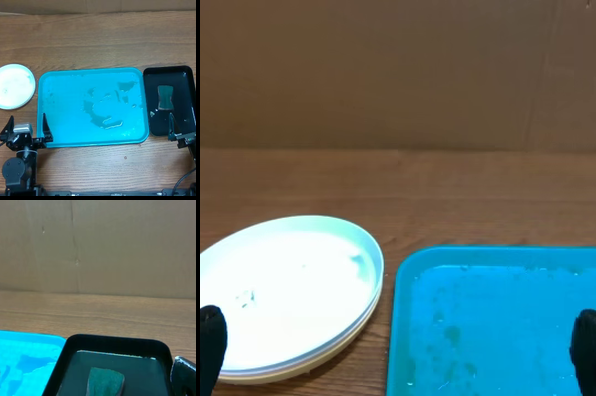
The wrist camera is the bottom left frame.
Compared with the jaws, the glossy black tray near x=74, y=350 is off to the left.
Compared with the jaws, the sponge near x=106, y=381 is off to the right.
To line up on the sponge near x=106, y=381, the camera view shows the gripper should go down.
